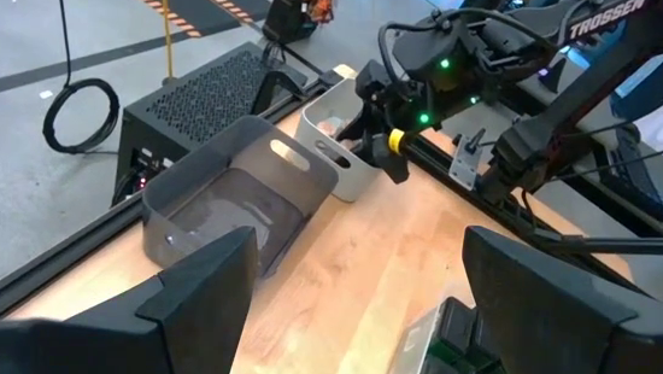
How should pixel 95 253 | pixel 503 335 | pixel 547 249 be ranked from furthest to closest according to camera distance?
pixel 547 249 → pixel 95 253 → pixel 503 335

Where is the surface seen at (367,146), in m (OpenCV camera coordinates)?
(0.044, -0.050, 0.488)

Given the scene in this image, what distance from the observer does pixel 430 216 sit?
0.636 metres

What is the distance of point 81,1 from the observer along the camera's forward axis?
2020 mm

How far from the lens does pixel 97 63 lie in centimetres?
176.4

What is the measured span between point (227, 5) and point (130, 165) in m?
2.100

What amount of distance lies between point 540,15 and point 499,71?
9.4 centimetres

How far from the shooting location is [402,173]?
18.36 inches

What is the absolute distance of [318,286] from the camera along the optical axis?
0.449m

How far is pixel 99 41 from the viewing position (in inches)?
73.74

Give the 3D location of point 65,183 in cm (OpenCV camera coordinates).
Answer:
(-90.8, -1.0, 130.1)

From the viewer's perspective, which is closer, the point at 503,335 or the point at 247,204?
the point at 503,335

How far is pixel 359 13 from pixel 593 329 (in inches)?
155.88

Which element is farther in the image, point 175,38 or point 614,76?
point 175,38

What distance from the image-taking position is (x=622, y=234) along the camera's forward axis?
0.922 m

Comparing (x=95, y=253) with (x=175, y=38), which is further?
(x=175, y=38)

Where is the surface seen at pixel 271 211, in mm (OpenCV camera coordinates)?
(-75, 31, 490)

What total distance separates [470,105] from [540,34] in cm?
10.2

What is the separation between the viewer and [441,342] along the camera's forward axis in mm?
366

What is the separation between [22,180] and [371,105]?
4.241ft

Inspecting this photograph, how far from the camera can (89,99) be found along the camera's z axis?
1544 millimetres

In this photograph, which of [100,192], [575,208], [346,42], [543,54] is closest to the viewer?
[543,54]

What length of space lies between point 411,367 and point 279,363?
12.4 centimetres
